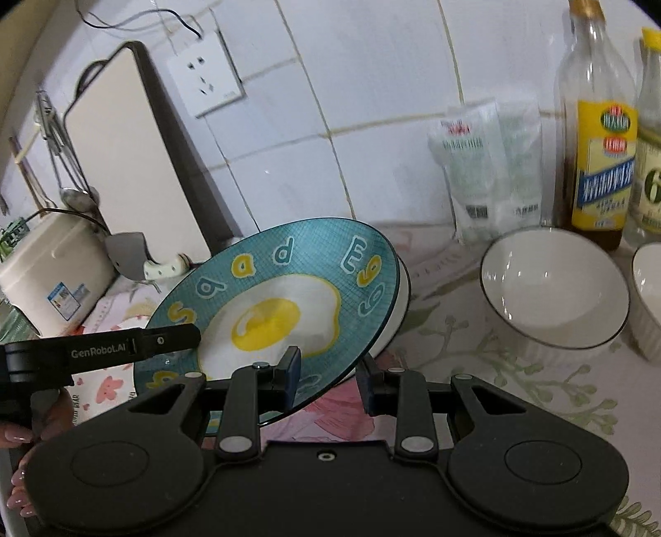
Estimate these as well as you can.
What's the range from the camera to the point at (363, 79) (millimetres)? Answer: 256 mm.
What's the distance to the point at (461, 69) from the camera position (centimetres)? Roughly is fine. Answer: 22 cm.
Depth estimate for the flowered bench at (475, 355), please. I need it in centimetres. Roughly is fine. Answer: 21 cm.
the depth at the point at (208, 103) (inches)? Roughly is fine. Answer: 12 in.
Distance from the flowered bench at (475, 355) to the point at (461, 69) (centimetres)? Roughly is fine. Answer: 26 cm.
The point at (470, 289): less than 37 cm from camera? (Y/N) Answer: Y.
